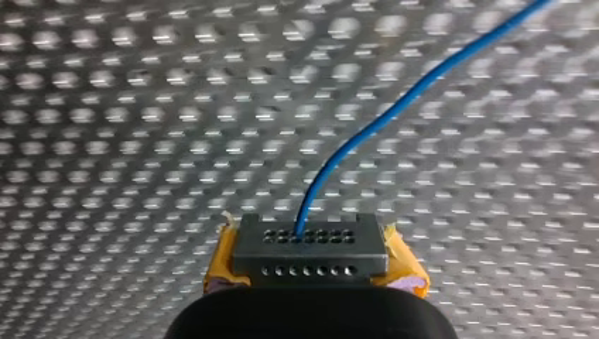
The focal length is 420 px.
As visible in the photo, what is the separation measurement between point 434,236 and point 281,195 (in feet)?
0.31

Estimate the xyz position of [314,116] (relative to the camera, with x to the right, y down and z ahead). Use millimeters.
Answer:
(7, -33, 213)

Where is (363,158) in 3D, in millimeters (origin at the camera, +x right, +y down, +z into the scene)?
(33, -12, 225)

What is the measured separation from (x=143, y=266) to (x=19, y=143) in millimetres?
109

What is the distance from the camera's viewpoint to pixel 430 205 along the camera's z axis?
0.24 metres

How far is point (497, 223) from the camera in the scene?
0.792 ft

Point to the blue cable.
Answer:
(396, 109)

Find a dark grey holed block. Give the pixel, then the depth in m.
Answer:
[311,250], 0.111 m

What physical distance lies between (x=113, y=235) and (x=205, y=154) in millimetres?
99

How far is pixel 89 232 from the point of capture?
282 mm

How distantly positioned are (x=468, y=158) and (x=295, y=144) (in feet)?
0.29

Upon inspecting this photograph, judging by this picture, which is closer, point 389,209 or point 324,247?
point 324,247

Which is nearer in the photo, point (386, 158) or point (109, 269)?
point (386, 158)

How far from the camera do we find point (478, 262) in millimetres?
260

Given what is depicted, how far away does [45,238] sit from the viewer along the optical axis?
0.947ft

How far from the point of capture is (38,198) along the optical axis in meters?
0.27

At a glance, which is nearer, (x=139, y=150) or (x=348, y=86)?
(x=348, y=86)

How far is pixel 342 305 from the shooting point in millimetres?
79

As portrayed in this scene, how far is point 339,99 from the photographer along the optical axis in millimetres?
206
